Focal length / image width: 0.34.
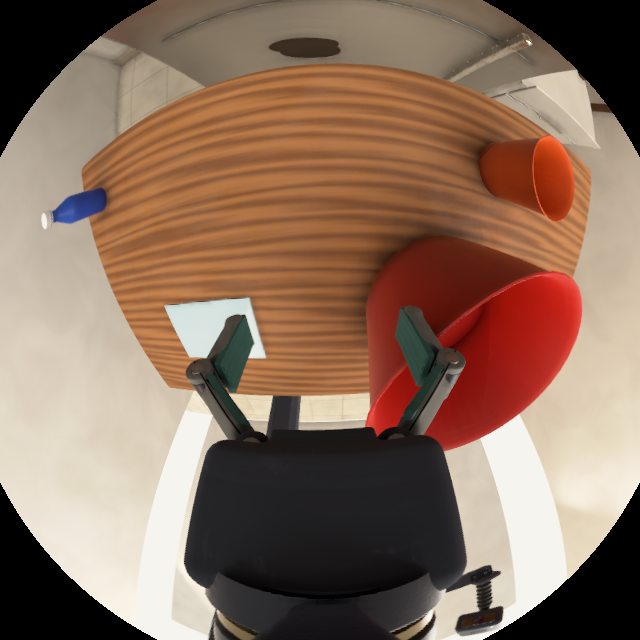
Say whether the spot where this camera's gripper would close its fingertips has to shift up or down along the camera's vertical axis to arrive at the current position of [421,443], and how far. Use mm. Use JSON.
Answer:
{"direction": "down", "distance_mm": 30}

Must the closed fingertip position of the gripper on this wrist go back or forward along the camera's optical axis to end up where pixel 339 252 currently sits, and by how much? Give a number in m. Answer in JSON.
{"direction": "forward", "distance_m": 0.144}

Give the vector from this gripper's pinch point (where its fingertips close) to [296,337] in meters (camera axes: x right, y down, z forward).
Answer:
(-0.042, 0.026, 0.230)

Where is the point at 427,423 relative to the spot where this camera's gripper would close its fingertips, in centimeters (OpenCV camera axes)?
(4.1, 3.8, -6.4)

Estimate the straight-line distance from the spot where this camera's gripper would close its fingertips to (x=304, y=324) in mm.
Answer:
216

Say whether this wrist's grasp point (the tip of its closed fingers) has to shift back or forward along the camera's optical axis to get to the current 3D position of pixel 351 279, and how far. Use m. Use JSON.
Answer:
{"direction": "forward", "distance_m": 0.167}

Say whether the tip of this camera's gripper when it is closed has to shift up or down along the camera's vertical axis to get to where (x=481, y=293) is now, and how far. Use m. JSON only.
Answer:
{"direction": "up", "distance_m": 0.021}

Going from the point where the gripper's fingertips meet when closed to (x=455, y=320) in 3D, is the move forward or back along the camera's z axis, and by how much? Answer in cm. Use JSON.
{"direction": "back", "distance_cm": 2.4}

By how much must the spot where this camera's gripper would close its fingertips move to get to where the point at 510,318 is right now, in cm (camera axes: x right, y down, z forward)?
(30.5, -0.6, 11.7)

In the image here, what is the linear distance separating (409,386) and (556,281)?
0.276 metres

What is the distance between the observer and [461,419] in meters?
0.274

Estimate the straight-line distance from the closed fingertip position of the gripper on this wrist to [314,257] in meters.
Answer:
0.174

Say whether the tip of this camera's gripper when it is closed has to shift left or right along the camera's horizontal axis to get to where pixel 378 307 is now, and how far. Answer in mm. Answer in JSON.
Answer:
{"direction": "right", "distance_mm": 65}

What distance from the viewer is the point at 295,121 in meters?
0.179

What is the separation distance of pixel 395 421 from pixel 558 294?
0.872 feet

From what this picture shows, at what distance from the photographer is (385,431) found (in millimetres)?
64

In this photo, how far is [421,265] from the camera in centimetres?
19.9

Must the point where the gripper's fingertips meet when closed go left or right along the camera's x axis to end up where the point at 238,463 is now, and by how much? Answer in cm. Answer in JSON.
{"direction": "left", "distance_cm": 2.4}

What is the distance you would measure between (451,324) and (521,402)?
0.278m

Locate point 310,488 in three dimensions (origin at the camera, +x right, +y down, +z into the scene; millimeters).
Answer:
(-2, 40, 40)
